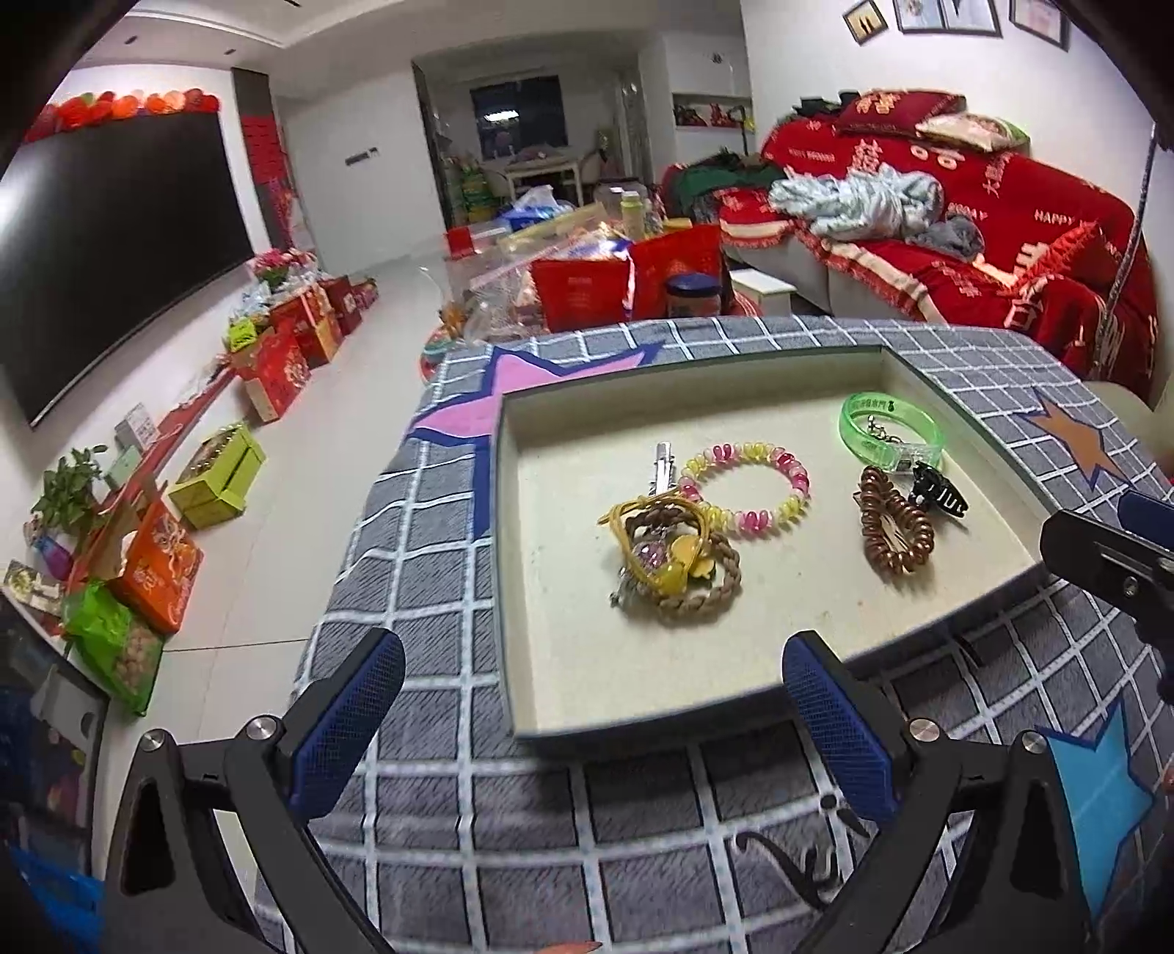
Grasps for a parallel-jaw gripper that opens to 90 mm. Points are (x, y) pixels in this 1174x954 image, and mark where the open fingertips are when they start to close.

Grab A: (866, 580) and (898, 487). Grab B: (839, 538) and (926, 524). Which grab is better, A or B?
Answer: B

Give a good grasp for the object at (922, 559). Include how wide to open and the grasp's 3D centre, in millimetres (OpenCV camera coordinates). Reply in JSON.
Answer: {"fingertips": [[850, 484], [927, 583]], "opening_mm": 73, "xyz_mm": [151, 14, 195]}

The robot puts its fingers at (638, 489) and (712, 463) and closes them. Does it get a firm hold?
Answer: No

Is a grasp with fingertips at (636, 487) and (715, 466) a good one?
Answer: No

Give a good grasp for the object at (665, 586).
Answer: [[599, 574], [723, 500]]

